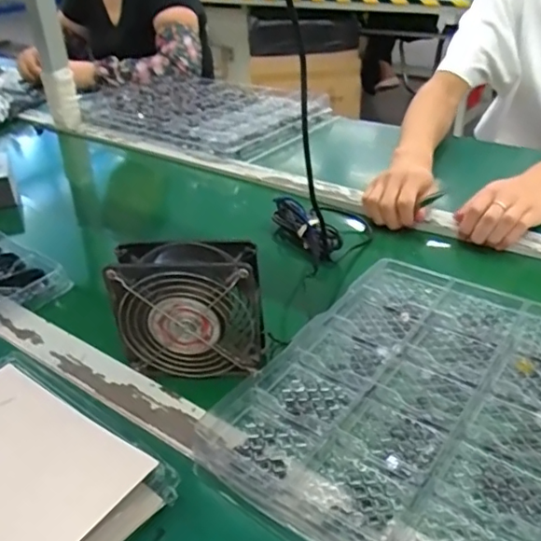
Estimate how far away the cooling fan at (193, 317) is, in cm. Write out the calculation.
Edge pixels: (113, 309), (261, 309)
Real size ≈ 12.4 cm
Size in the image = 261 - 113 = 148 px
Focal length ≈ 570 px
Depth = focal length × real size / size in the image = 570 × 12.4 / 148 = 47.8 cm
